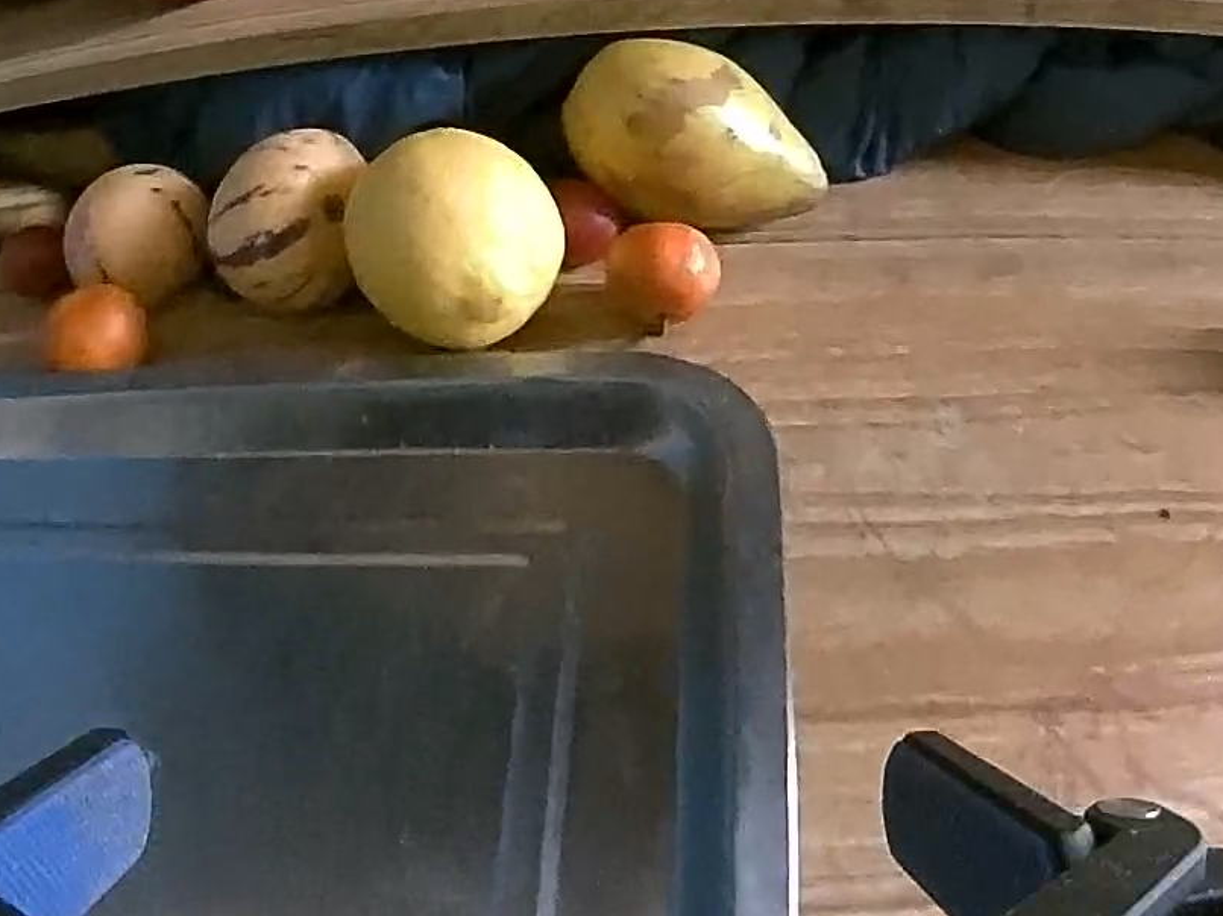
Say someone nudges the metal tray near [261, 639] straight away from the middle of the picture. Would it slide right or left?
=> left
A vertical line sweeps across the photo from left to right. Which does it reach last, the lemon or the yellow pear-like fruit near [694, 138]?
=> the yellow pear-like fruit
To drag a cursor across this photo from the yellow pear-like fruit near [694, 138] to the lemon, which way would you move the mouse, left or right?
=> left
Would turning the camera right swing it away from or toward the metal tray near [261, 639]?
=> away from
